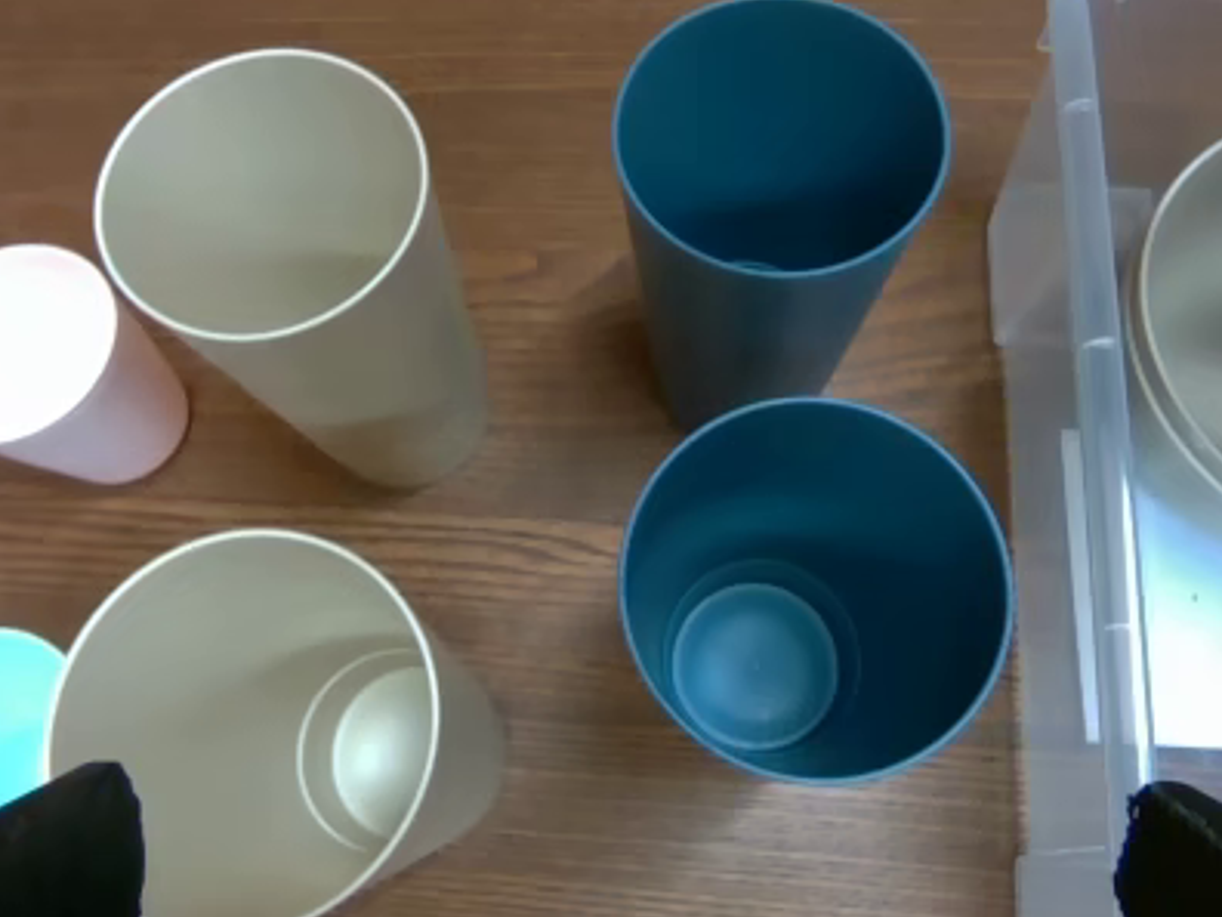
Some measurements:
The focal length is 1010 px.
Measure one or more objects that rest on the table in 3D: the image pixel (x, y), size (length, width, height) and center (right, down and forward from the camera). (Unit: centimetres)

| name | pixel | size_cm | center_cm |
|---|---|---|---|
| beige cup | [279, 214] | [9.2, 8.7, 16.7] | [-9.0, -4.7, 34.9] |

